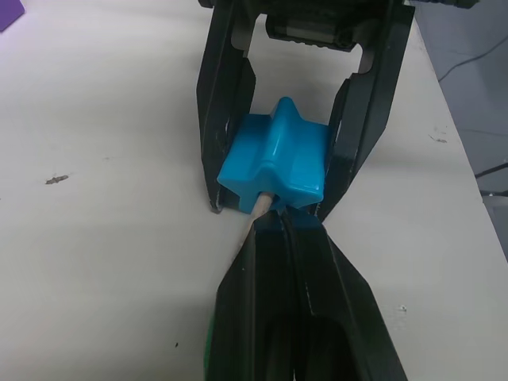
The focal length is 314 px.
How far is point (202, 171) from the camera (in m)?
0.120
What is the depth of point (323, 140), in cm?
10.4
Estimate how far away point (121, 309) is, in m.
0.094
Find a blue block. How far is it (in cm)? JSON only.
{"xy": [274, 164], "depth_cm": 8.8}
